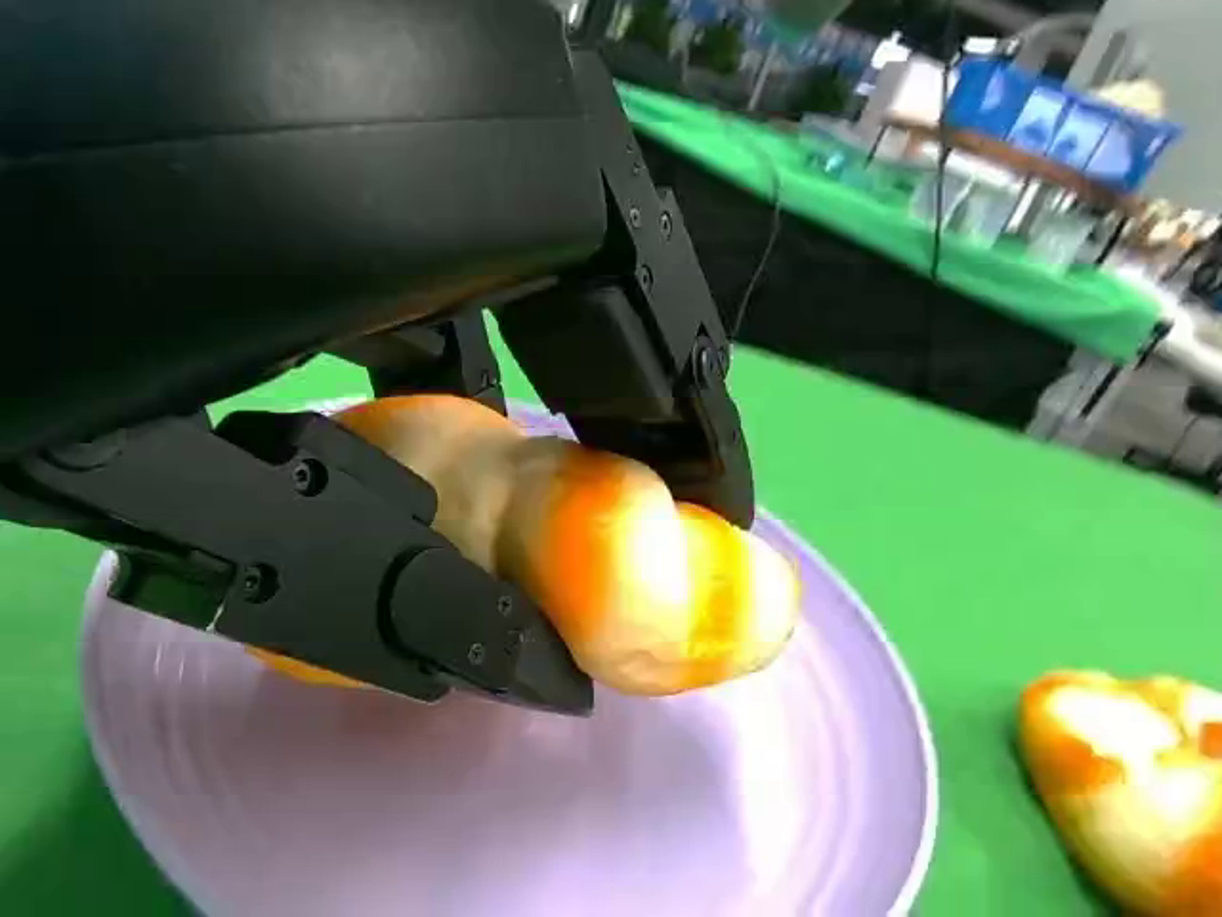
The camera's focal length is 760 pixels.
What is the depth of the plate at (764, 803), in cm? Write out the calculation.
Actual size ≈ 18.1 cm
Edge pixels: (86, 714), (925, 714)
Apparent size = 925 - 86 = 839 px
Depth = focal length * actual size / apparent size = 760 * 18.1 / 839 = 16.4 cm
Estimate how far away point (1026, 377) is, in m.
0.842
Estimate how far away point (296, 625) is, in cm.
8.4
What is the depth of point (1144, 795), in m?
0.186
